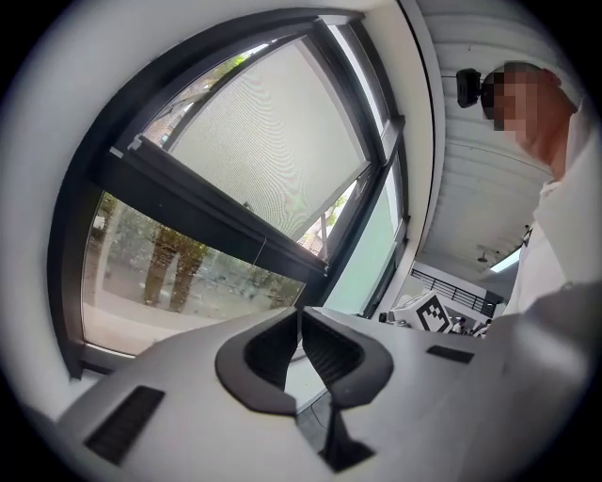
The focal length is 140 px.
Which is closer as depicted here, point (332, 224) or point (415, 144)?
point (332, 224)

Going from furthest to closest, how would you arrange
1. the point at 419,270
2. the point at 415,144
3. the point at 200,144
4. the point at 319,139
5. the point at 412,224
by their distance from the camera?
1. the point at 419,270
2. the point at 412,224
3. the point at 415,144
4. the point at 319,139
5. the point at 200,144

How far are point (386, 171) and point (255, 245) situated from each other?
35.65 inches

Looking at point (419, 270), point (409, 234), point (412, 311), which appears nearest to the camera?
point (412, 311)

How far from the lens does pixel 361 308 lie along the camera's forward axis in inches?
76.16

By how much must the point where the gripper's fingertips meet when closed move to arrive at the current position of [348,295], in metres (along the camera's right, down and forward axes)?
(0.481, 0.505, 1.203)

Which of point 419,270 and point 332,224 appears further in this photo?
point 419,270

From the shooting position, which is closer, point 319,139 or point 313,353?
point 313,353

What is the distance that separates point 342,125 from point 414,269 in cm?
481.8

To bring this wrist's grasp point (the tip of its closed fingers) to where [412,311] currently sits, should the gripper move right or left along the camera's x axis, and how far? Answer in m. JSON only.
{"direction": "right", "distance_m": 0.142}

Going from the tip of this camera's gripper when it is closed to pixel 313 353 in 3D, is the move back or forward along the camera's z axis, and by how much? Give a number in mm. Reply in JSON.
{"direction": "back", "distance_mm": 25}

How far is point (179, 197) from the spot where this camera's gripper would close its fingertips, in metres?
0.309

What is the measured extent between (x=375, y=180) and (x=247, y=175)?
0.722m

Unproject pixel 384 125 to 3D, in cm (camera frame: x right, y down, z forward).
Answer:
(72.5, -96.8, 91.0)

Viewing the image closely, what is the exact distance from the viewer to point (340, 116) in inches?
23.17

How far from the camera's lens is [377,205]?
3.699 ft

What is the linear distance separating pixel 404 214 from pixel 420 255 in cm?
227.2

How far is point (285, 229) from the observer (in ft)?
2.750

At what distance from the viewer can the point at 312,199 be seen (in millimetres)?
817

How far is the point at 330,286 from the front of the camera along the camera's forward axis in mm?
706

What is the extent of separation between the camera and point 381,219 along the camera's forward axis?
129.0cm

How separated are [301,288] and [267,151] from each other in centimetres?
71.7

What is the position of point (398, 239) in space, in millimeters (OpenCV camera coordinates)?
(1635, 9, 2065)

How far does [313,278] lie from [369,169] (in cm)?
74.8

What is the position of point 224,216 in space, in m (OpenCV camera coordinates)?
(-0.175, -0.054, 0.307)

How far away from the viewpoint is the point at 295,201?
77.3 centimetres

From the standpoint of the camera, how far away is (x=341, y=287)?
1132 mm
